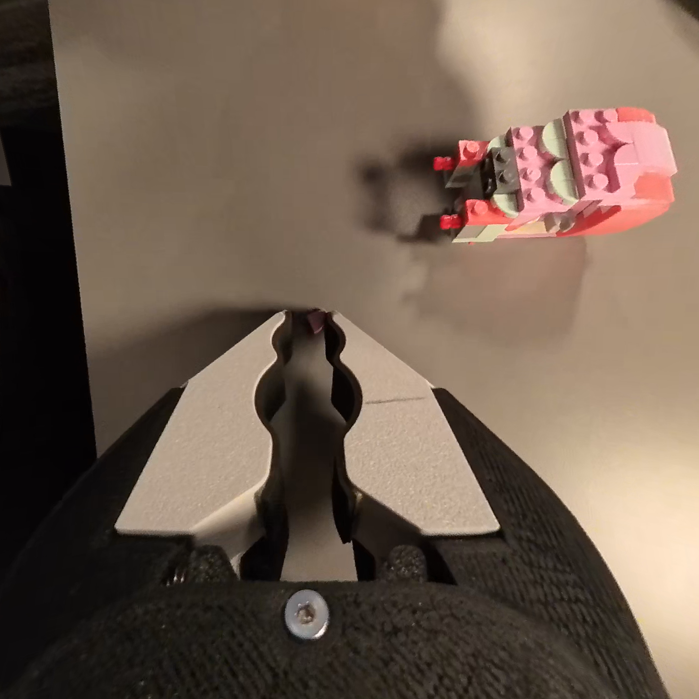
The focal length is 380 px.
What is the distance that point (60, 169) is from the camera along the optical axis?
0.847ft

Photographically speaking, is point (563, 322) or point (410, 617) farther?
point (563, 322)

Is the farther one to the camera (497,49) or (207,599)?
(497,49)

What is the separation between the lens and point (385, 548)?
0.072m

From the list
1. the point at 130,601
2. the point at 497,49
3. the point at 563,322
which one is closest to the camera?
the point at 130,601

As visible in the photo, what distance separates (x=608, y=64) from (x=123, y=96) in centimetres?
23.2

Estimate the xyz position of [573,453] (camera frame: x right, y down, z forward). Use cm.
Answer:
(8.3, 4.0, 15.5)

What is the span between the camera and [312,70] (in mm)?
183

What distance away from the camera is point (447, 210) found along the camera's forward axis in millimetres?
173

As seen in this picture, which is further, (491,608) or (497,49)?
(497,49)

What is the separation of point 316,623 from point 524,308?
0.147m

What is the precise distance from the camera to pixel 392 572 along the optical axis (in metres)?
0.058

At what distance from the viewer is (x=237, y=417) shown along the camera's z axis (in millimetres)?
85

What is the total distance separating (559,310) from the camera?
168 millimetres

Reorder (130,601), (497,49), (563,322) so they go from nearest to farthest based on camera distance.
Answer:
(130,601) < (563,322) < (497,49)

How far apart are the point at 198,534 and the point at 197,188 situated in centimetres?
15.2

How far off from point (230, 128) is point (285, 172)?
3.5 cm

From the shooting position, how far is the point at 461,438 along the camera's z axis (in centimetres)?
8.5

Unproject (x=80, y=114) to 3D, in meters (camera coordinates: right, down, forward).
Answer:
(-0.127, -0.110, 0.167)

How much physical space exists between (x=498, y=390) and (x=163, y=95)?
20.1cm

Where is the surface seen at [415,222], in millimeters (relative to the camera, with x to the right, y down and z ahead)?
(27, -55, 171)

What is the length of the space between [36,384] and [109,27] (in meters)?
0.209

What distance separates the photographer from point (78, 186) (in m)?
0.159
